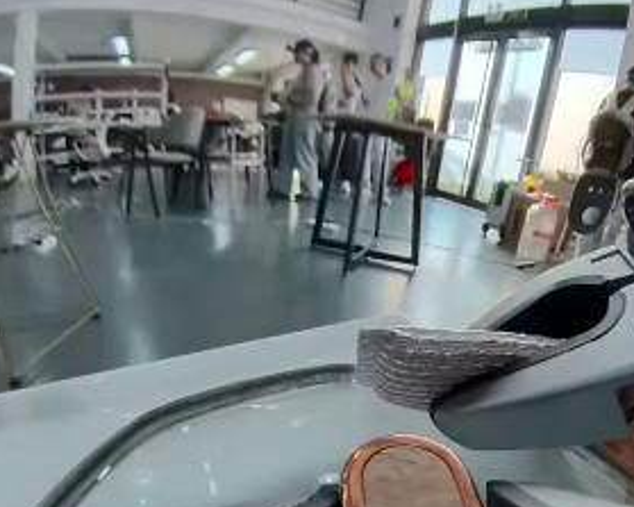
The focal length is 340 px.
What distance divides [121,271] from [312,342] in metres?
1.63

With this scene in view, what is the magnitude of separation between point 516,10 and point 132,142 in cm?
441.6

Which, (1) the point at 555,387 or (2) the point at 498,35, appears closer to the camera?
(1) the point at 555,387

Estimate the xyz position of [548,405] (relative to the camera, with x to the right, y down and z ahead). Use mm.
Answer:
(77, 51, 90)

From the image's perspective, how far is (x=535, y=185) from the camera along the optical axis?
3.01m

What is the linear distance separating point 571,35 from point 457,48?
1.72m

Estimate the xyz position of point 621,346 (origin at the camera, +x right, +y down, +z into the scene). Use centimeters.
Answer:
(9.8, 2.8, 8.0)

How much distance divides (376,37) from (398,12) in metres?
0.60

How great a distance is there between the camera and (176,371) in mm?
212

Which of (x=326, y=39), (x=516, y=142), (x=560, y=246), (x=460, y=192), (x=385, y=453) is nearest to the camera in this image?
(x=385, y=453)

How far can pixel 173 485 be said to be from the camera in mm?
142

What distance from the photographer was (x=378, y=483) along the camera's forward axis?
0.08 metres

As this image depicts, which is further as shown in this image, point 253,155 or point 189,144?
point 253,155

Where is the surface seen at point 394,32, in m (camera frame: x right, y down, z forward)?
(1.036, -3.541, 5.020)

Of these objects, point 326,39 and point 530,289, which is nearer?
point 530,289

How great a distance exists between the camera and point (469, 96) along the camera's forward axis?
4.26 metres

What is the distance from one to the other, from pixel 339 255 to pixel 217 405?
70.66 inches

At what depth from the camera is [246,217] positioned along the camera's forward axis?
8.657 feet

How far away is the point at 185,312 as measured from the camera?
50.44 inches

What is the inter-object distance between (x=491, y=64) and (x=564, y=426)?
16.464ft

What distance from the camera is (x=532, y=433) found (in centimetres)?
9.8

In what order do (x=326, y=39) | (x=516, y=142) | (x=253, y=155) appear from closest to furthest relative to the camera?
1. (x=253, y=155)
2. (x=516, y=142)
3. (x=326, y=39)

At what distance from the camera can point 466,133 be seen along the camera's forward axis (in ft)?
14.23
